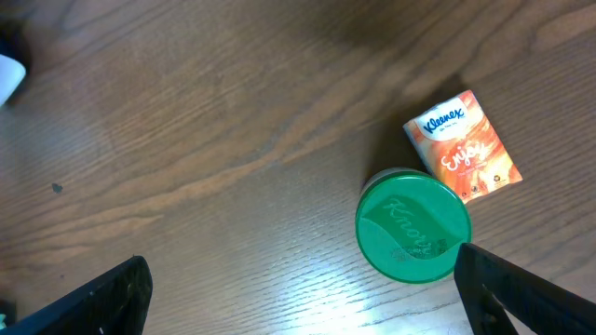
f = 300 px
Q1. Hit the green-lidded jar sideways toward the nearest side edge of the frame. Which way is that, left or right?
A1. right

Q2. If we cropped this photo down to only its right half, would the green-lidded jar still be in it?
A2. yes

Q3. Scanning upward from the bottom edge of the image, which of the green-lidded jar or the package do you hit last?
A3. the package

